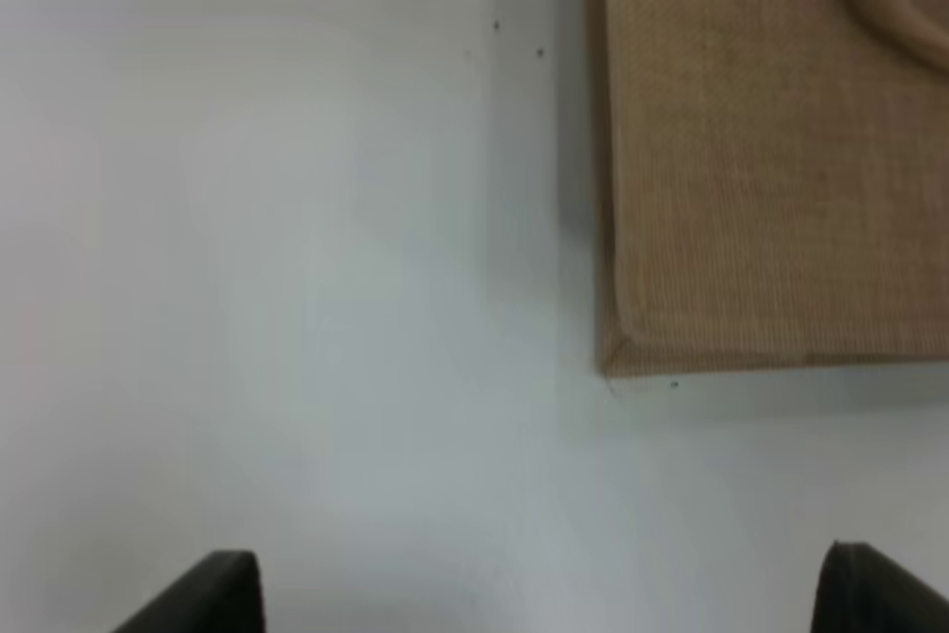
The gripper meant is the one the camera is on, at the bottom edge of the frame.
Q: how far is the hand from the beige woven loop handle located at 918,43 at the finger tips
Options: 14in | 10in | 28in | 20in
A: 14in
